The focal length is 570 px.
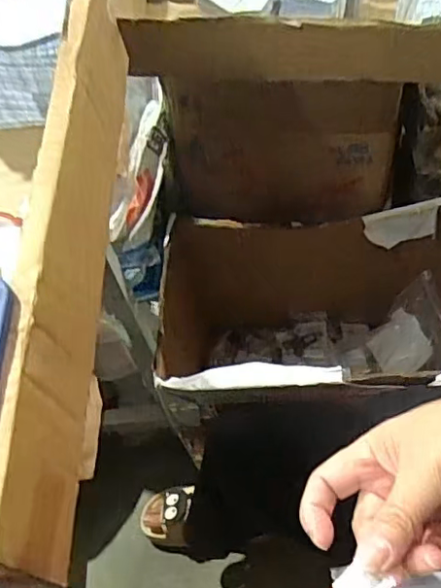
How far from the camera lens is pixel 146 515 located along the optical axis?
0.938 meters

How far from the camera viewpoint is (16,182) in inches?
14.72

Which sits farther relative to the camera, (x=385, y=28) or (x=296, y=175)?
(x=296, y=175)

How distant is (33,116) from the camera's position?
391mm

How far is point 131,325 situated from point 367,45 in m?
0.408

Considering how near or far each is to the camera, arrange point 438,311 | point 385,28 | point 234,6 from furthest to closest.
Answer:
point 438,311
point 234,6
point 385,28

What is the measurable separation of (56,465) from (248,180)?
0.659 m

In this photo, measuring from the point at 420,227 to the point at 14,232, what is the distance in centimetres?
66.5

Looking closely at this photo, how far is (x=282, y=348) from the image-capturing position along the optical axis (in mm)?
1011

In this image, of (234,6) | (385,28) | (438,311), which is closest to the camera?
(385,28)

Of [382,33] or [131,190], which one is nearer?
[382,33]

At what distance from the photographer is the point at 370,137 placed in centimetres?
79.2

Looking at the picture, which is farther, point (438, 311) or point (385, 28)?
point (438, 311)

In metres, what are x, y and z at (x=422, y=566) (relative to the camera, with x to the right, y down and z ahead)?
(0.090, 0.122, 0.227)

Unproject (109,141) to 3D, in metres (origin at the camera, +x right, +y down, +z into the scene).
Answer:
(-0.060, -0.082, 0.372)

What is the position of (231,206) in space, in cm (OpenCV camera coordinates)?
(2.4, -11.8, 90.2)

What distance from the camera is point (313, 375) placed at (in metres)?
0.690

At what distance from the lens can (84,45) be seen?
0.355 m

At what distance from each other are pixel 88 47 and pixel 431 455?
28.4cm

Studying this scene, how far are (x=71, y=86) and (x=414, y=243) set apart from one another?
2.202ft

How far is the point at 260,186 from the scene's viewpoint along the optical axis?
86.2 cm

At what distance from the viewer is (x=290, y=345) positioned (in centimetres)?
101.2

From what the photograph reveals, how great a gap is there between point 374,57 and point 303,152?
19.3 cm
